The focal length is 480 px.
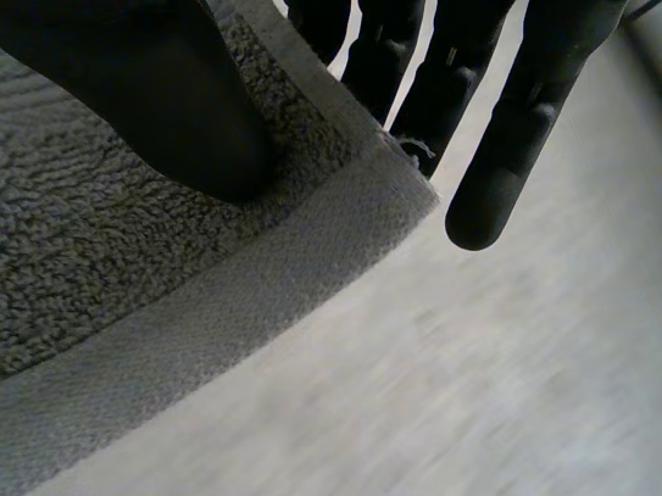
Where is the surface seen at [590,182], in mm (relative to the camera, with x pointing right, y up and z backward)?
(496, 126, -913)

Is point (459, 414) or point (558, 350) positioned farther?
point (558, 350)

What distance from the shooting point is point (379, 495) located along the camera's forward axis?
55.4cm

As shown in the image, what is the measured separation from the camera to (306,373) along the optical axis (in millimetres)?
552

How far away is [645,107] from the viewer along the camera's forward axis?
3.616ft

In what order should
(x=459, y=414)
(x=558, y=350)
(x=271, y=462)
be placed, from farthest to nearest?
(x=558, y=350) → (x=459, y=414) → (x=271, y=462)

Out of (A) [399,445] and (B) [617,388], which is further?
(B) [617,388]

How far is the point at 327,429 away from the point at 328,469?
0.136 feet

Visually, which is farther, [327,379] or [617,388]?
[617,388]

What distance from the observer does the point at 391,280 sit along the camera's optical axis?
642 mm

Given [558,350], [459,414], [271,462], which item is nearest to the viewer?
[271,462]

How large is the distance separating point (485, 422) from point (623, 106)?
31.91 inches

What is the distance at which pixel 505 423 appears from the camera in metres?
0.667

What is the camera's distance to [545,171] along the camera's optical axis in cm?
85.7

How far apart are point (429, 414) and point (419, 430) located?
2.5 centimetres

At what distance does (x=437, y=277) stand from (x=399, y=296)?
0.075 metres

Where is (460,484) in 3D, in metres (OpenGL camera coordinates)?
(0.162, -0.297, -0.608)

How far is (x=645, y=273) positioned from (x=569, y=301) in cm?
24.0

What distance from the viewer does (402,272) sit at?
2.147ft

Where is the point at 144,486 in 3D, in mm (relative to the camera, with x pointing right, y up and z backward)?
(-173, -221, -446)

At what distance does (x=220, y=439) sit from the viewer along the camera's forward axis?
19.24 inches

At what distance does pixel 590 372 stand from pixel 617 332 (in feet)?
0.363

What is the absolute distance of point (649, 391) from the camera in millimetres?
829
